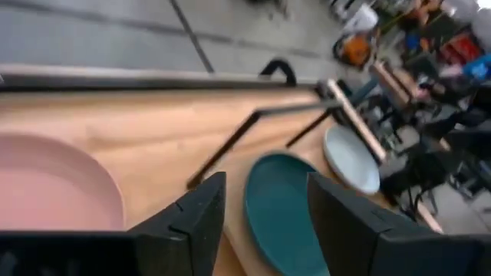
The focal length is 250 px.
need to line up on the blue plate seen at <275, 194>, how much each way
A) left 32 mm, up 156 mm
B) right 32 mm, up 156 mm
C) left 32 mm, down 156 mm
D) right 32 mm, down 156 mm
D
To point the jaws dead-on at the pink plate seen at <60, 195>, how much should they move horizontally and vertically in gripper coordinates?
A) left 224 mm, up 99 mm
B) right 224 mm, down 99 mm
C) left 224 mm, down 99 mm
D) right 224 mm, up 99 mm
C
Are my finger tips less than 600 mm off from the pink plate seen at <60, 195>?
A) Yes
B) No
A
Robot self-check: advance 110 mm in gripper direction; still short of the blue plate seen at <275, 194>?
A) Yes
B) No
A
